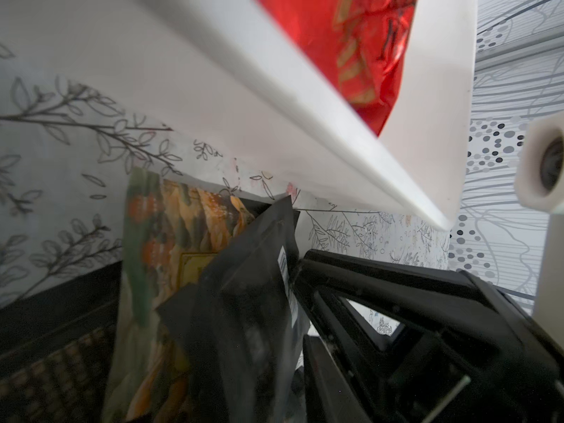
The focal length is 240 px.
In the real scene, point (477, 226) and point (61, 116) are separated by 689 mm, point to point.
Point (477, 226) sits 543 mm from the camera.
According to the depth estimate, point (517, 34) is 498 mm from the camera.
